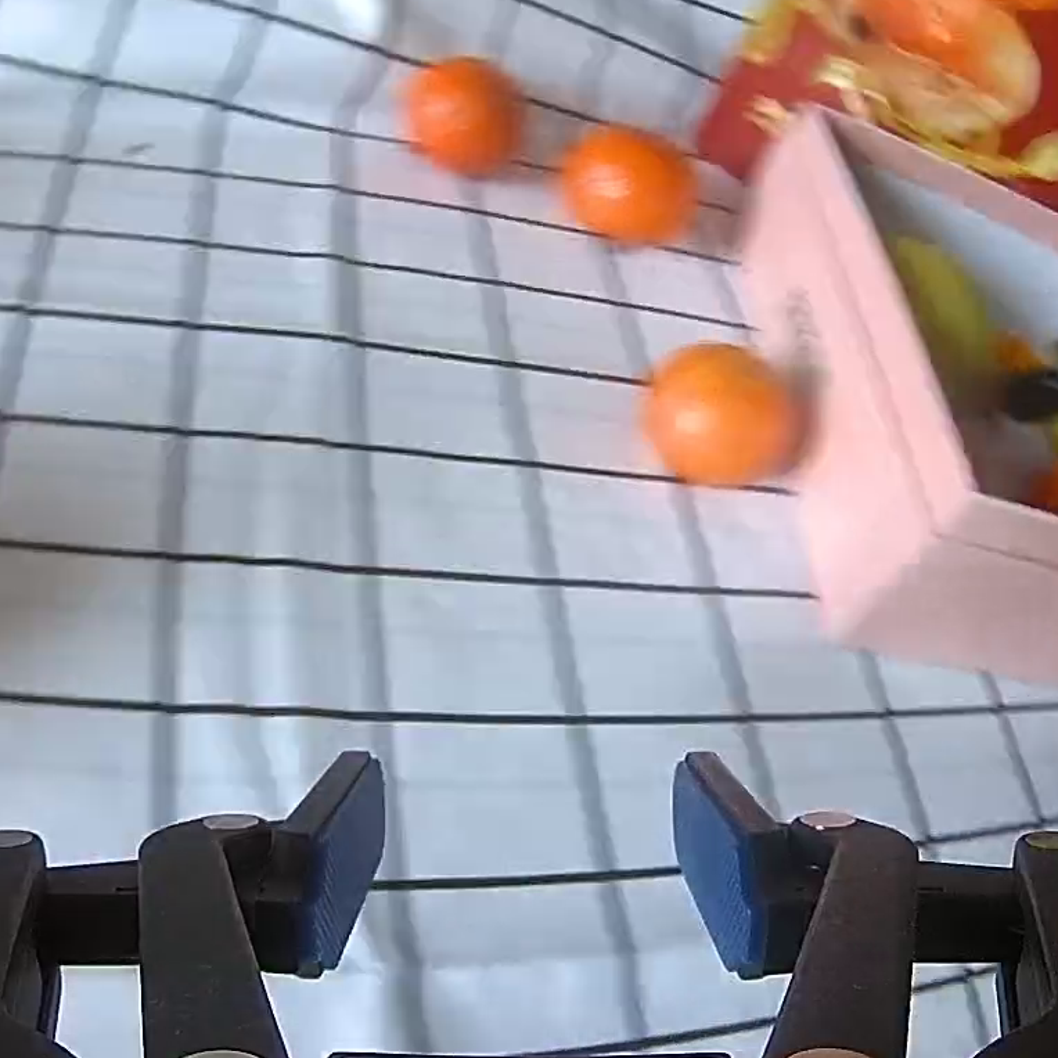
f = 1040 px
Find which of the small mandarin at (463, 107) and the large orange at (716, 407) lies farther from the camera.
small mandarin

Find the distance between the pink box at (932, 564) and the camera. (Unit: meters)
0.256

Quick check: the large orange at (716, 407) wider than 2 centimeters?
yes

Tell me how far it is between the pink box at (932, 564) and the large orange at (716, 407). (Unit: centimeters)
7.5

